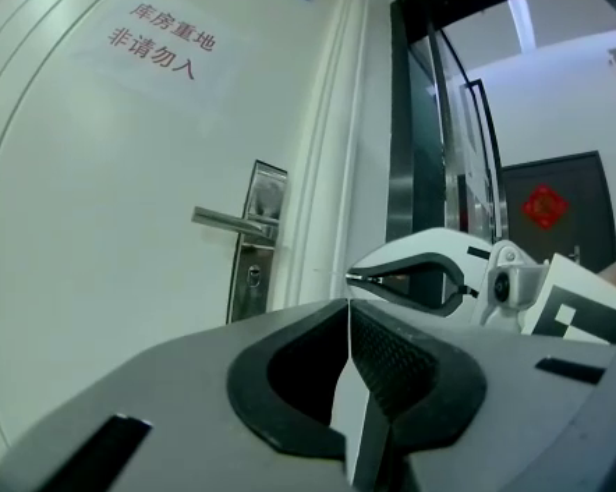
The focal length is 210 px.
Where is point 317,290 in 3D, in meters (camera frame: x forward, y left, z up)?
(0.412, -0.016, -0.087)

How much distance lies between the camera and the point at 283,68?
0.378 meters

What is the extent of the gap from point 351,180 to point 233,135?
0.863 feet

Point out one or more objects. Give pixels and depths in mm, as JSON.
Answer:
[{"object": "plate", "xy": [259, 243], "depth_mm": 384}]

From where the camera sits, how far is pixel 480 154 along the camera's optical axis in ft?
2.675

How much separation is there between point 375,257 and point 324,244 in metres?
0.250

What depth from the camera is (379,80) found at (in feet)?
1.796

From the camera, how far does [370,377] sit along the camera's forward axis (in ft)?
0.323

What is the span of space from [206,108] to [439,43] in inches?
36.76

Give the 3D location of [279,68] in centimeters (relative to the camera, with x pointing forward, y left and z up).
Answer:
(37.3, 8.0, 39.2)

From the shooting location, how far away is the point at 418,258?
15.2 cm

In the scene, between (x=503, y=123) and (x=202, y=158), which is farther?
(x=503, y=123)

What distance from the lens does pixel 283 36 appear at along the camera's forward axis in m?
0.362

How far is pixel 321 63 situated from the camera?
0.429 metres

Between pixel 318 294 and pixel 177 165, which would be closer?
pixel 177 165

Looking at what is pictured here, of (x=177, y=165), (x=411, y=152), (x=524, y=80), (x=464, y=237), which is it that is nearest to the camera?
(x=464, y=237)

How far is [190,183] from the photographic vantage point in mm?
314

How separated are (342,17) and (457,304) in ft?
2.794
